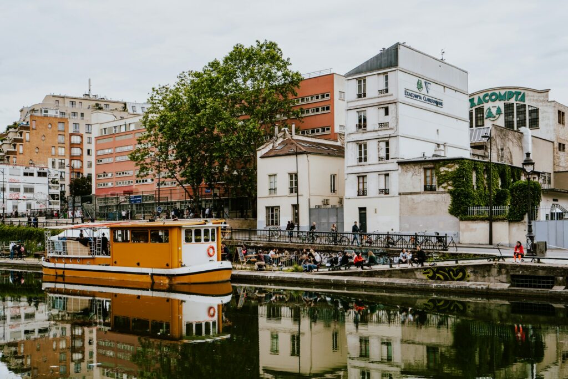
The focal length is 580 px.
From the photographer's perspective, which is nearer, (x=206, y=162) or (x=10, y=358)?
(x=10, y=358)

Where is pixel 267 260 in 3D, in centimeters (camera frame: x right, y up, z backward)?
(-105, -439, -3594)

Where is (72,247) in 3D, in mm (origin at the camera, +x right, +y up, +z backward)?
(-13970, -3855, -38500)

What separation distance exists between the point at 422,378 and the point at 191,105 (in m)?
44.2

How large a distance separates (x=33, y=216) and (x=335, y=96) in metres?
40.7

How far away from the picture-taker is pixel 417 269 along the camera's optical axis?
29.1m

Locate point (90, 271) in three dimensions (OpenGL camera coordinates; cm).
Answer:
(-1225, -517, -3684)

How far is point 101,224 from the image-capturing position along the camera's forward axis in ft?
119

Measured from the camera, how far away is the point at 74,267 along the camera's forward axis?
3803 cm

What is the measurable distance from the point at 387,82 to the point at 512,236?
15.9 metres

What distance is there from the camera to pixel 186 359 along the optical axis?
56.0 feet

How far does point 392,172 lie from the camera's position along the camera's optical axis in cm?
4425

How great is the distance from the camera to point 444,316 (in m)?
22.9

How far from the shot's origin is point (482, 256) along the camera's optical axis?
29000 mm

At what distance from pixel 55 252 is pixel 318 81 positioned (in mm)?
33516

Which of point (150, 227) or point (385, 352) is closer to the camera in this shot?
point (385, 352)

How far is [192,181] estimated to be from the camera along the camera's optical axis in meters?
56.9

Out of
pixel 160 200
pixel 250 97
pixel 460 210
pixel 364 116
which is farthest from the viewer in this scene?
pixel 160 200

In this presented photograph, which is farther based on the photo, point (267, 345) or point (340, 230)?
point (340, 230)

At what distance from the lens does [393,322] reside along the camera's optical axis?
72.0 feet

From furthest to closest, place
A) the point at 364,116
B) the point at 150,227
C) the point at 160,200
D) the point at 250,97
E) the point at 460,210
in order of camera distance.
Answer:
the point at 160,200
the point at 250,97
the point at 364,116
the point at 460,210
the point at 150,227

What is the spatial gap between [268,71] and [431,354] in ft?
141

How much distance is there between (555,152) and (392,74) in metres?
23.8
